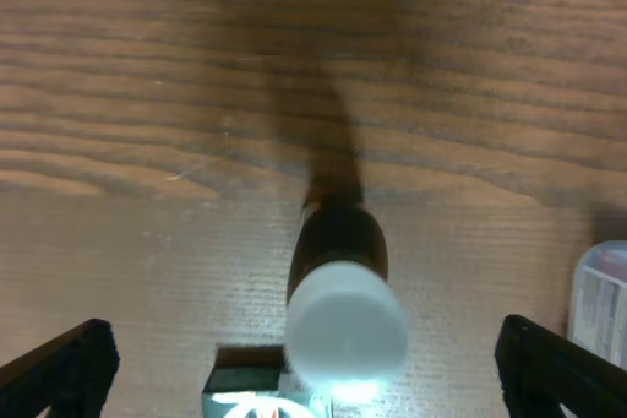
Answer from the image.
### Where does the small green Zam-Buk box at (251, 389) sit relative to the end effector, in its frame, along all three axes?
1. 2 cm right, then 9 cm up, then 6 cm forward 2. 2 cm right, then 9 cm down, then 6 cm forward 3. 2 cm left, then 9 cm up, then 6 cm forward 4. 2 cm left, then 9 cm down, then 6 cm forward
4

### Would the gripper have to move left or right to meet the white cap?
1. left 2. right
2

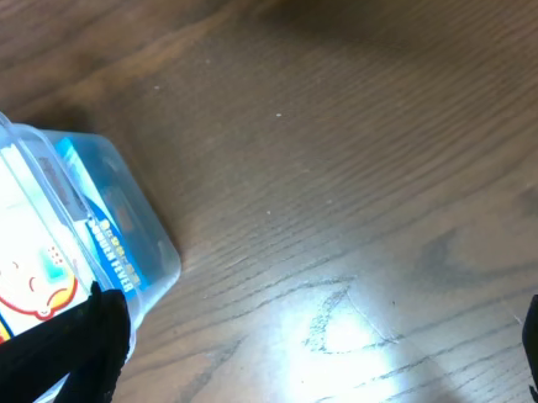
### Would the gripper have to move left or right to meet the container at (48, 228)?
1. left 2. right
1

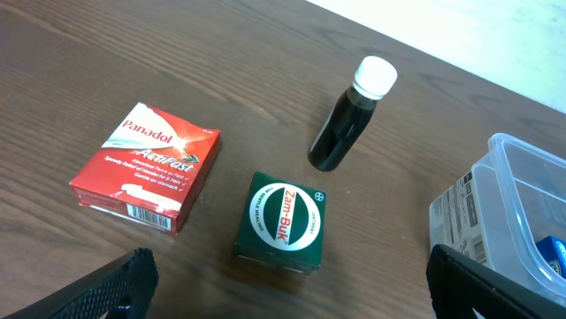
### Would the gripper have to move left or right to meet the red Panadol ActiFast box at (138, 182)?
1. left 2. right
1

